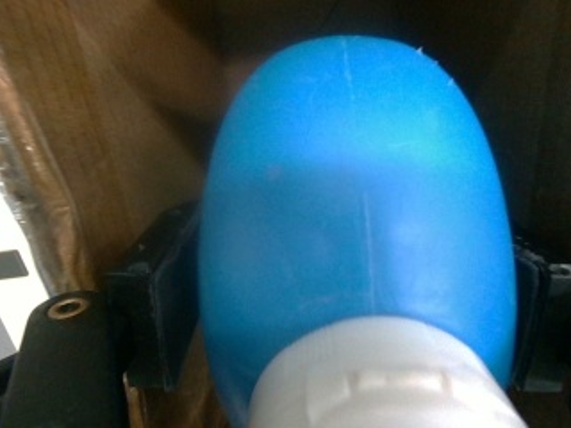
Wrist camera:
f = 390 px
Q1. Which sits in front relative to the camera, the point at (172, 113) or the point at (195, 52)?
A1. The point at (172, 113).

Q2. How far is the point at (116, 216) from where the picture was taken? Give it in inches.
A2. ~2.9in.

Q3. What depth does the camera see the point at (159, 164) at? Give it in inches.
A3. ~3.9in.

